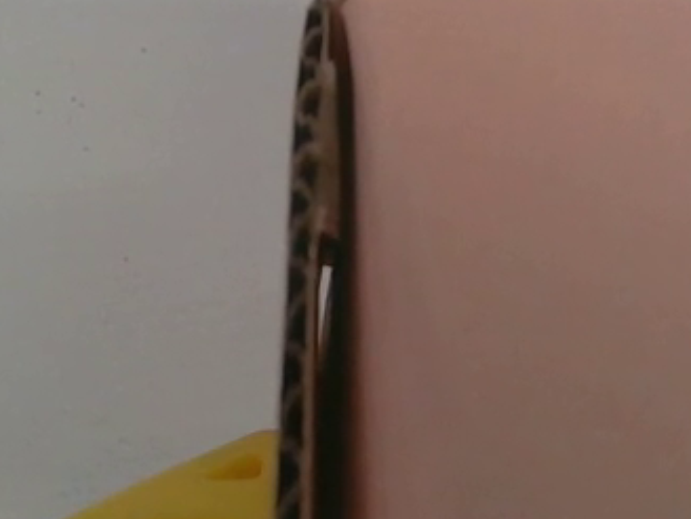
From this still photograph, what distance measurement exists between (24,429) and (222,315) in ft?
0.181

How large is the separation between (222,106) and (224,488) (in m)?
0.178

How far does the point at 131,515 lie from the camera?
2.87 inches

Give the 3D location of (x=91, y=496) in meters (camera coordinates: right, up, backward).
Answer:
(-0.058, -0.054, -0.190)

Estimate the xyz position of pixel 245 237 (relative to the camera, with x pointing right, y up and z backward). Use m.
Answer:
(-0.028, 0.006, -0.228)

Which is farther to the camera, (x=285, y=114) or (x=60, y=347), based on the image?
(x=285, y=114)

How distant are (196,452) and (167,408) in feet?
0.042

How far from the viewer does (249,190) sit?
234 millimetres

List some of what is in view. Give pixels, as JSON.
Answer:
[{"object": "card", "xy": [635, 340]}]

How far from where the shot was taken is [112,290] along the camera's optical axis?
0.210 meters

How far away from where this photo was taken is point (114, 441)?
0.196 m

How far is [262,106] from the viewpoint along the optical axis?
0.247 meters

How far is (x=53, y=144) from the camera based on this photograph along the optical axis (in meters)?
0.220

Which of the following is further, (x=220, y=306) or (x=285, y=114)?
(x=285, y=114)

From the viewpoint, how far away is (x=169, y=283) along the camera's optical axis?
0.708 feet

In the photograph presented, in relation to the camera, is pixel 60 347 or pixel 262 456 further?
pixel 60 347

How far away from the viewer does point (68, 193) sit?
21.7 cm

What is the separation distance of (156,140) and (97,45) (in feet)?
0.119
